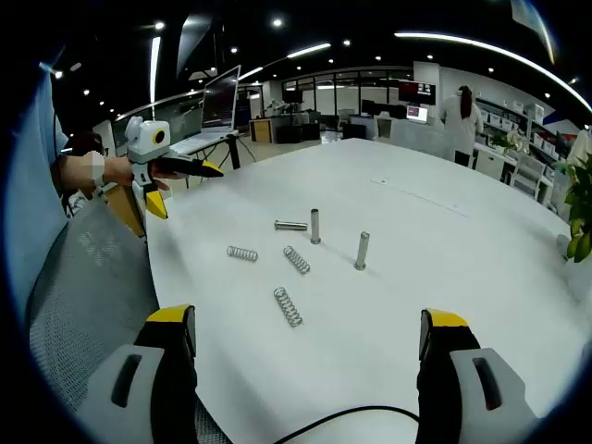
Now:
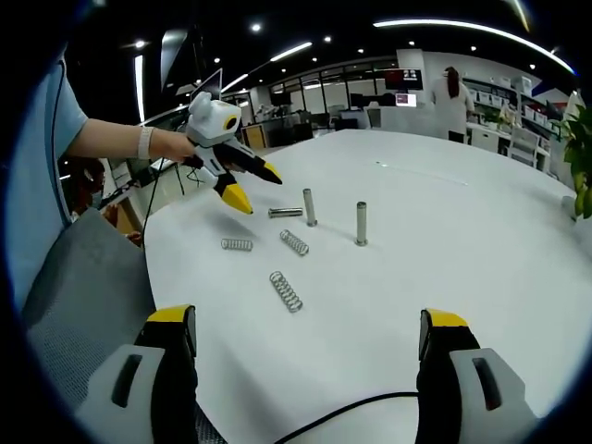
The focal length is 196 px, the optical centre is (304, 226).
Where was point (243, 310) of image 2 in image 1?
[247, 320]
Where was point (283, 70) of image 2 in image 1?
[298, 68]
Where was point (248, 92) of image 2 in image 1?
[261, 85]
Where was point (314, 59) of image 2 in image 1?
[331, 61]
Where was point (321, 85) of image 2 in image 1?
[334, 87]
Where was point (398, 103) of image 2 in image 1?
[408, 115]
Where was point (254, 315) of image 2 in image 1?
[257, 326]
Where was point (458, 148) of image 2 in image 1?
[463, 173]
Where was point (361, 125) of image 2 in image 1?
[369, 133]
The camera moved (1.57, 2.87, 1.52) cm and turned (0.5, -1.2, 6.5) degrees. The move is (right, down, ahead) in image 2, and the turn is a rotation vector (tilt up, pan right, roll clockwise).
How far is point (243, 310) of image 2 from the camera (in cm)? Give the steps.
Match in image 1: (247, 320)
Lens distortion: too large to triangulate
Estimated depth ≈ 19.0 cm
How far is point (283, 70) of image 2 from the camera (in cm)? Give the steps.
Match in image 1: (298, 68)
Lens distortion: too large to triangulate
Estimated depth ≈ 459.8 cm
